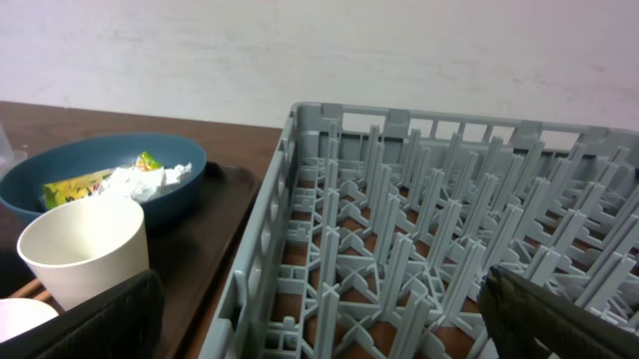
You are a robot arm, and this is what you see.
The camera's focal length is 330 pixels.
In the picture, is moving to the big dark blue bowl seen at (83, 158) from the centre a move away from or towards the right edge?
away from

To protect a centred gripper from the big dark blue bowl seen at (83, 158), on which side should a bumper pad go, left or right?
left

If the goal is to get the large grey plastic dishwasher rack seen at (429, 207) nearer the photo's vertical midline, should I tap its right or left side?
right

